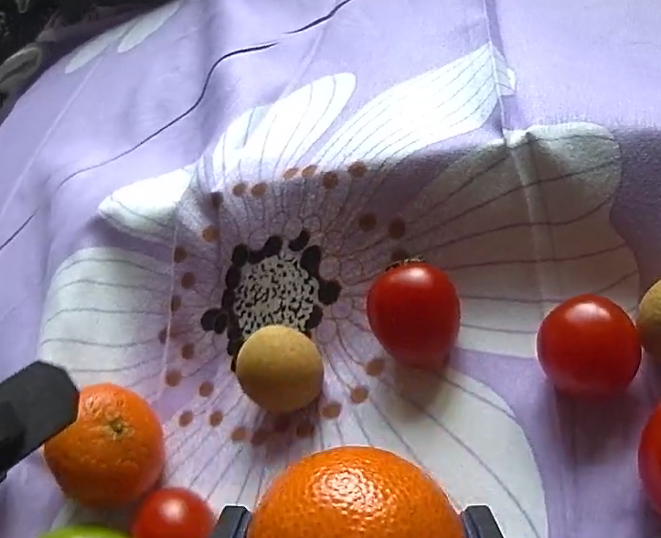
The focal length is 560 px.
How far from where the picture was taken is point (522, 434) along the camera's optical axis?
0.139 meters

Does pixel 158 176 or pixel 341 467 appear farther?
pixel 158 176

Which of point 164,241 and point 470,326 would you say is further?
point 164,241

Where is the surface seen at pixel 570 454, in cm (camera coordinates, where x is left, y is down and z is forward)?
(-6.2, 4.6, 12.9)

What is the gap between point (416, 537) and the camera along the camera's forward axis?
8.6 centimetres

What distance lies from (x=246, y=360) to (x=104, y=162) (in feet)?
0.664

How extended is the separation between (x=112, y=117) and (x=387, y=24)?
0.631ft

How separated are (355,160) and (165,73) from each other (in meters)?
0.238

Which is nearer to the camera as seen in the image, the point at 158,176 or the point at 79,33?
the point at 158,176

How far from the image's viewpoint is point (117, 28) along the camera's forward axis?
48.7 centimetres

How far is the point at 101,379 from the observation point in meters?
0.198

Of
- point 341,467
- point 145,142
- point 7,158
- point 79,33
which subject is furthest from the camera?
point 79,33

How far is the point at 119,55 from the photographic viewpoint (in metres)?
0.429

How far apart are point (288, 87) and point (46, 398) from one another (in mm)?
195

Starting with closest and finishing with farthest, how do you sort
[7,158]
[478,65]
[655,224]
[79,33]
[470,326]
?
1. [655,224]
2. [470,326]
3. [478,65]
4. [7,158]
5. [79,33]

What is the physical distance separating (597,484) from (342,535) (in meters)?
0.075

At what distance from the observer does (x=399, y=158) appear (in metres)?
0.176

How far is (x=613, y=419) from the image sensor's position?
5.09 inches

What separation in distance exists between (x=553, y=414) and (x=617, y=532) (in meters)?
0.037

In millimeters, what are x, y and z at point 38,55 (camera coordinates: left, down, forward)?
(325, -255, 548)

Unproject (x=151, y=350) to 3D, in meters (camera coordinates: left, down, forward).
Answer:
(0.068, 0.029, 0.204)

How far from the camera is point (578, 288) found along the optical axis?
0.154 metres

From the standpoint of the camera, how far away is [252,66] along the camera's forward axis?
284mm
